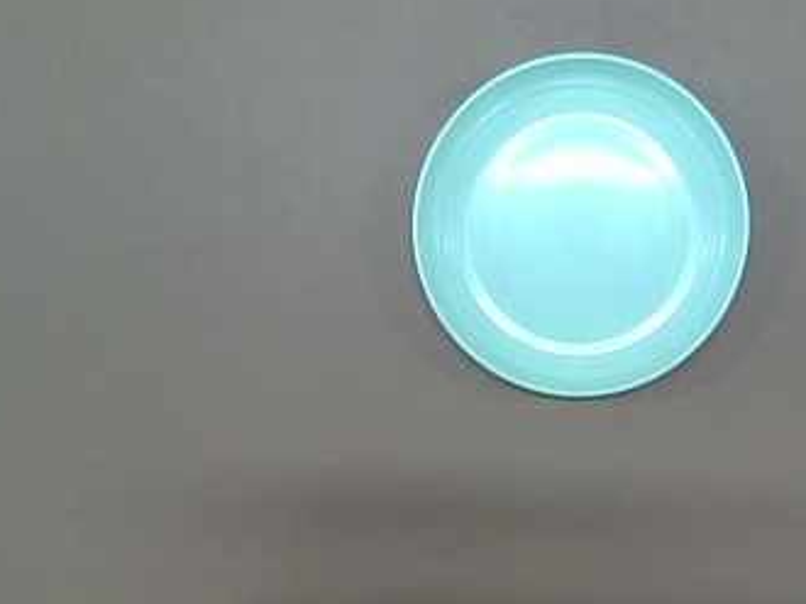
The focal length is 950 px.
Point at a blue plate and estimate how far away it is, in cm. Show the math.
Pixel: (582, 199)
Opposite edges: (460, 346), (700, 105)
Apparent span = √((700 − 460)² + (346 − 105)²) = 340 px
True span ≈ 19.6 cm
Depth = focal length × true span ÷ apparent span = 950 × 19.6 ÷ 340 = 54.8 cm
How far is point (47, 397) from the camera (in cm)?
60.0
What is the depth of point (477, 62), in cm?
56.1
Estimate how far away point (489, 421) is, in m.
0.601
